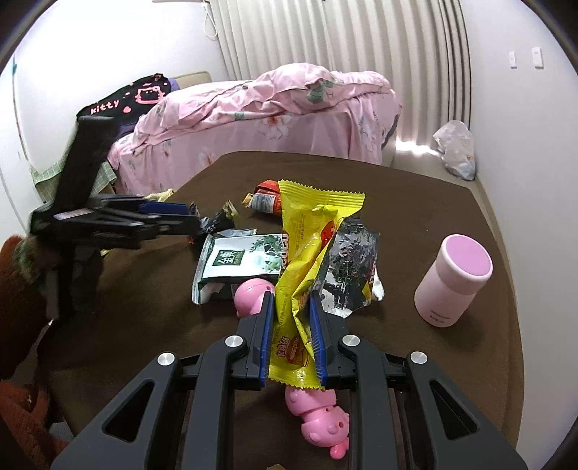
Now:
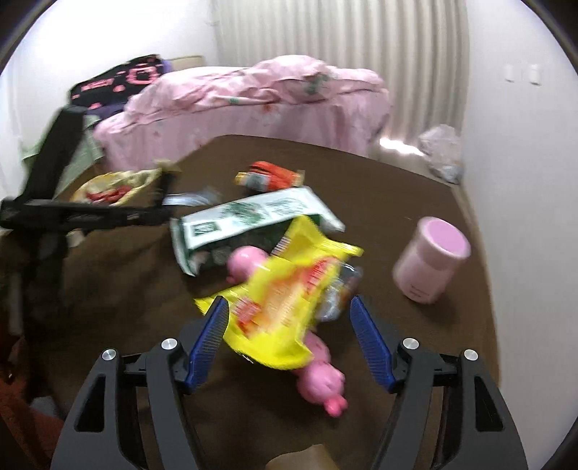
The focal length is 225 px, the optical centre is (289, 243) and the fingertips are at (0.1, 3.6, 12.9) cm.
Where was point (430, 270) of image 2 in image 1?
[451, 294]
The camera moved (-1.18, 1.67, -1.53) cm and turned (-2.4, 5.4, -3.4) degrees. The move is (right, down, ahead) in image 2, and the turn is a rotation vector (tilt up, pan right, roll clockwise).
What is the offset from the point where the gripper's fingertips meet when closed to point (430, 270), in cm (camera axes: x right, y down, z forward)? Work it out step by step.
Same point in image 1: (451, 294)
Lens distortion: too large to triangulate
Depth ≈ 16.1 cm
Right of the camera ≈ 11.8 cm
Down from the camera ≈ 2.3 cm
From the fingertips = (right, down, depth) - fingertips = (11.8, 2.3, 16.1) - (0.1, 3.6, 12.9) = (11.7, -1.3, 3.2) cm
Would the fingertips close on that exact spot? no
